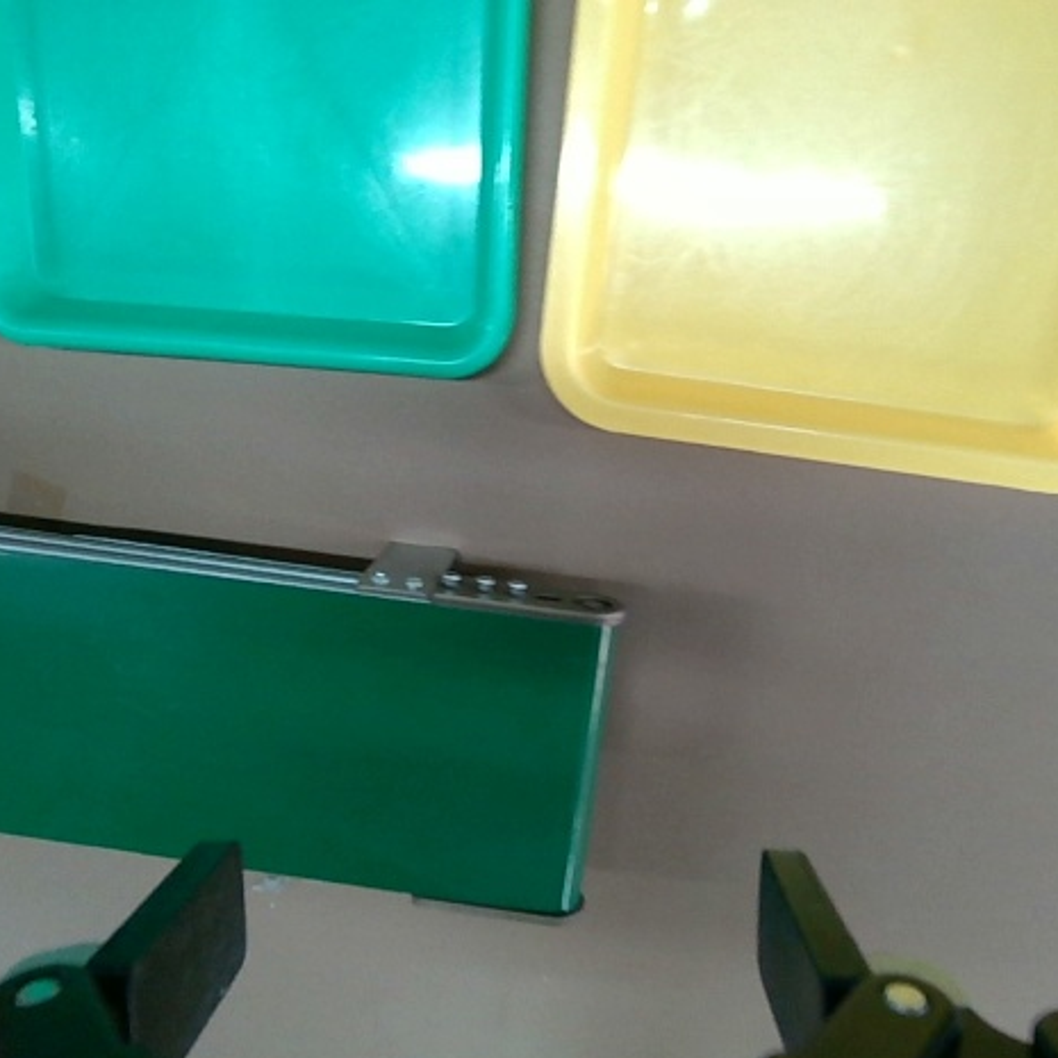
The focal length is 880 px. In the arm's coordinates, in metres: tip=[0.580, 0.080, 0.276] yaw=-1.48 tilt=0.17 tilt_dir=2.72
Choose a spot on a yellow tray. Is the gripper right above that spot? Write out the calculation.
Yellow tray: pixel (868, 233)
Spot straight below the gripper: (587, 522)
Gap right in the image ≈ 0.124 m
Gap up in the image ≈ 0.132 m
Image right, in the arm's axes = (cos(yaw), sin(yaw)) = (cos(-1.48), sin(-1.48)) = (0.091, -0.996)
Image up, in the arm's axes = (-sin(yaw), cos(yaw)) = (0.996, 0.091)
Move = gap right * image right + gap up * image up = 0.124 * (0.091, -0.996) + 0.132 * (0.996, 0.091) = (0.143, -0.111) m
New position = tip + move = (0.580, 0.080) + (0.143, -0.111) = (0.723, -0.031) m
Distance to move = sqrt(0.143^2 + (-0.111)^2) = 0.181 m
Lined up (within 0.02 m)? 0.181 >= 0.02, so no
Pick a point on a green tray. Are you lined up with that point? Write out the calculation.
Green tray: pixel (230, 180)
Spot straight below the gripper: (587, 522)
Gap right in the image ≈ -0.162 m
Gap up in the image ≈ 0.160 m
Image right, in the arm's axes = (cos(yaw), sin(yaw)) = (cos(-1.48), sin(-1.48)) = (0.091, -0.996)
Image up, in the arm's axes = (-sin(yaw), cos(yaw)) = (0.996, 0.091)
Move = gap right * image right + gap up * image up = -0.162 * (0.091, -0.996) + 0.160 * (0.996, 0.091) = (0.145, 0.176) m
New position = tip + move = (0.580, 0.080) + (0.145, 0.176) = (0.725, 0.256) m
Distance to move = sqrt(0.145^2 + 0.176^2) = 0.228 m
Lined up (within 0.02 m)? 0.228 >= 0.02, so no
